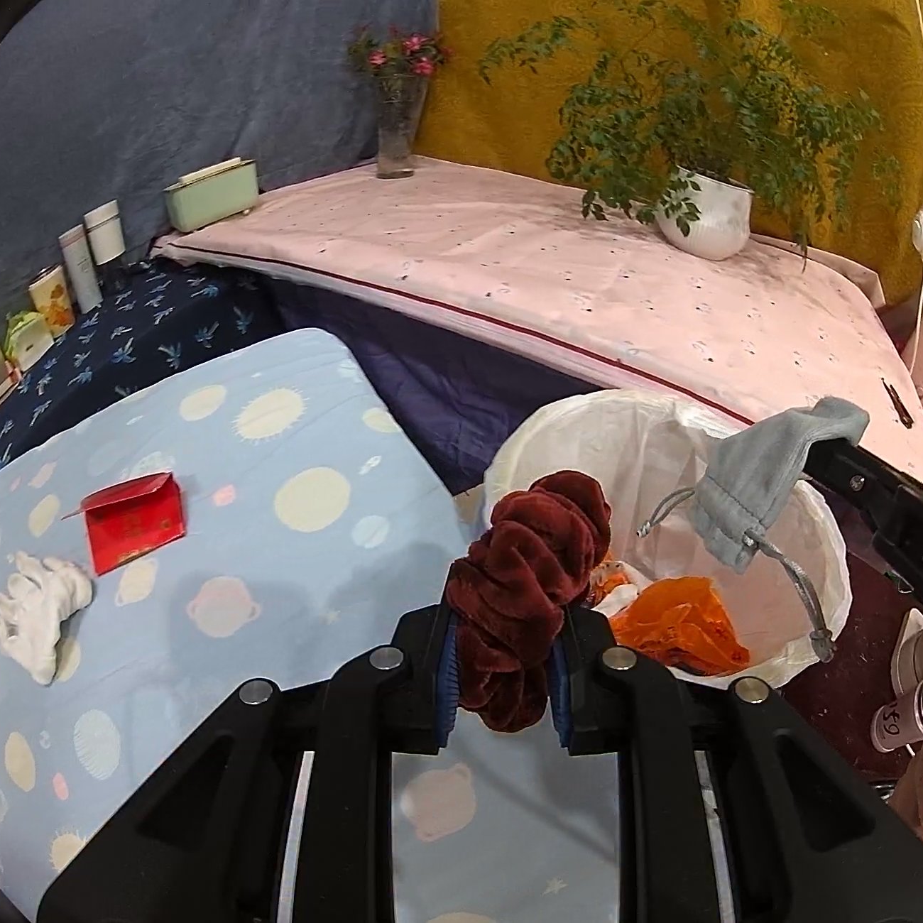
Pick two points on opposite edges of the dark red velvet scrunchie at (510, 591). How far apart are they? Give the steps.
Actual size ≈ 2.7 cm
Edges: (451, 567), (562, 611)
Size in pixels = √((562 - 451)² + (611 - 567)²) = 119 px
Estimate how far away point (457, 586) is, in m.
0.095
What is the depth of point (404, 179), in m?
0.861
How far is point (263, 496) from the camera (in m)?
0.268
